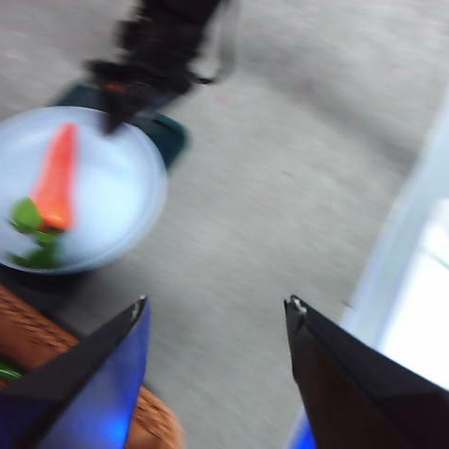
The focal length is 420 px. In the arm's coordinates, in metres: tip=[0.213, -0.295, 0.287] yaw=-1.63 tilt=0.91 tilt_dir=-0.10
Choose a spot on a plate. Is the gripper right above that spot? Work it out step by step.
Plate: pixel (120, 215)
Going straight down, the gripper lands at: (204, 424)
Gap right in the image ≈ -0.092 m
Gap up in the image ≈ 0.201 m
Image right, in the arm's axes = (cos(yaw), sin(yaw)) = (cos(-1.63), sin(-1.63)) = (-0.059, -0.998)
Image up, in the arm's axes = (-sin(yaw), cos(yaw)) = (0.998, -0.059)
Move = gap right * image right + gap up * image up = -0.092 * (-0.059, -0.998) + 0.201 * (0.998, -0.059) = (0.206, 0.080) m
Goal = tip + move = (0.213, -0.295) + (0.206, 0.080) = (0.419, -0.215) m
Length of the move = sqrt(0.206^2 + 0.080^2) = 0.221 m
Lined up (within 0.02 m)? 0.221 >= 0.02, so no
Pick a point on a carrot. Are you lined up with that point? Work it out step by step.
Carrot: pixel (55, 178)
Going straight down, the gripper lands at: (204, 424)
Gap right in the image ≈ -0.150 m
Gap up in the image ≈ 0.216 m
Image right, in the arm's axes = (cos(yaw), sin(yaw)) = (cos(-1.63), sin(-1.63)) = (-0.059, -0.998)
Image up, in the arm's axes = (-sin(yaw), cos(yaw)) = (0.998, -0.059)
Move = gap right * image right + gap up * image up = -0.150 * (-0.059, -0.998) + 0.216 * (0.998, -0.059) = (0.224, 0.137) m
Goal = tip + move = (0.213, -0.295) + (0.224, 0.137) = (0.437, -0.158) m
Length of the move = sqrt(0.224^2 + 0.137^2) = 0.263 m
Lined up (within 0.02 m)? 0.263 >= 0.02, so no
